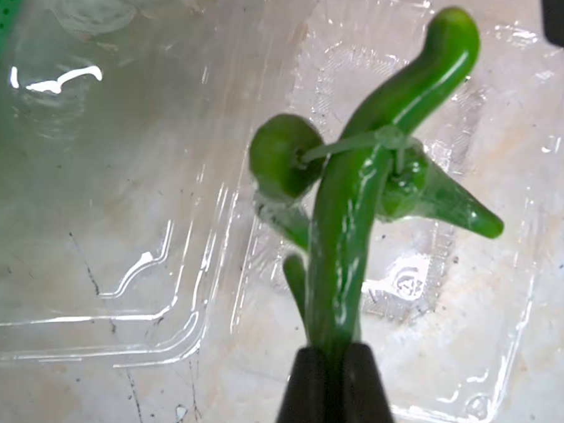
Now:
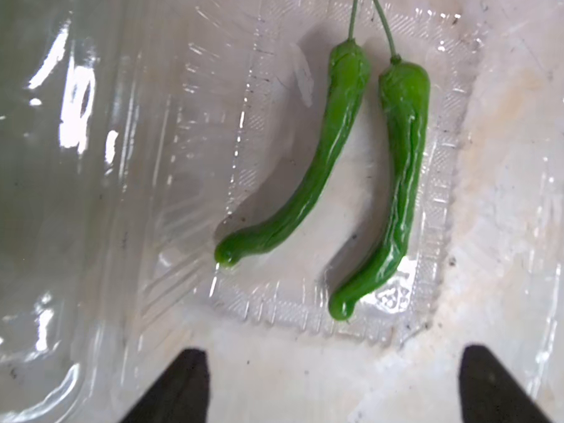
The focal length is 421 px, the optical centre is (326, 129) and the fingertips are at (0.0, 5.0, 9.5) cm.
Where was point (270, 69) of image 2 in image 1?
[326, 107]
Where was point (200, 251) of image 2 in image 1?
[267, 245]
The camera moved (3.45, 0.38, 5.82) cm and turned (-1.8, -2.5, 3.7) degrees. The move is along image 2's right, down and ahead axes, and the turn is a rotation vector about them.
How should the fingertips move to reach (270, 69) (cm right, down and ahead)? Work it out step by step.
Match in image 1: (326, 107)
Lens distortion: small
With the camera's turn undone = (326, 107) rotated by (1.8, 2.5, -3.7) degrees = (343, 93)
Disparity in x = 343 - 270 = 73 px
Pixels from centre = 343 - 326 = 17 px
Depth = (focal length * move right - pixels from centre * move ahead) / disparity = (421 * 3.45 - 17 * 5.82) / 73 = (1452.45 - 98.94) / 73 = 1353.51 / 73 = 18.5 cm
Right of the camera = (x - centre x) * depth / focal length = (270 - 326) * 18.5 / 421 = -2.5 cm
Down from the camera = (y - centre y) * depth / focal length = (69 - 129) * 18.5 / 421 = -2.6 cm
From the fingertips = (right, down, depth) - fingertips = (-2.5, -2.6, 18.5) - (0.0, 5.0, 9.5) = (-2.5, -7.6, 9.0) cm
Between the fingers? no
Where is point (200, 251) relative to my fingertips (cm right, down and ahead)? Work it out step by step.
Match in image 1: (267, 245)
Lens distortion: small
With the camera's turn undone = (267, 245) rotated by (1.8, 2.5, -3.7) degrees = (293, 233)
Disparity in x = 293 - 200 = 93 px
Pixels from centre = 293 - 326 = -33 px
Depth = (focal length * move right - pixels from centre * move ahead) / disparity = (421 * 3.45 - (-33) * 5.82) / 93 = (1452.45 - (-192.06)) / 93 = 1644.51 / 93 = 17.7 cm
Right of the camera ~ -5.3 cm
Down from the camera ~ 4.8 cm
From the fingertips = (right, down, depth) - fingertips = (-5.3, 4.8, 17.7) - (0.0, 5.0, 9.5) = (-5.3, -0.2, 8.2) cm
Between the fingers? no
